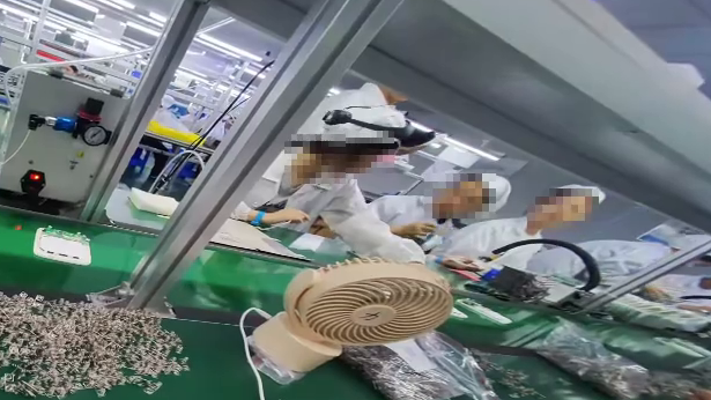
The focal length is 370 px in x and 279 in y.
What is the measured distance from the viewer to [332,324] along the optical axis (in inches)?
18.47

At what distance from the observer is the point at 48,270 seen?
2.058ft

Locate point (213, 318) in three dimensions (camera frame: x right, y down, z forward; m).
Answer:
(-0.146, 0.206, 0.523)

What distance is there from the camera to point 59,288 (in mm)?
654

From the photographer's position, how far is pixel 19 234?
1.892 ft

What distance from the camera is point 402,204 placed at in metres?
2.248

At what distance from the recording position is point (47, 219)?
599 millimetres

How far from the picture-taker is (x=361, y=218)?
5.222 ft

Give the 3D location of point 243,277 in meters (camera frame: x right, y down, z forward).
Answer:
(-0.309, 0.350, 1.506)

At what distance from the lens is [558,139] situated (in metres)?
1.192

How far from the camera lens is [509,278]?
2.112 m

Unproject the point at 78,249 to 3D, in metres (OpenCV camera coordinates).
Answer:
(-0.353, 0.067, 0.486)
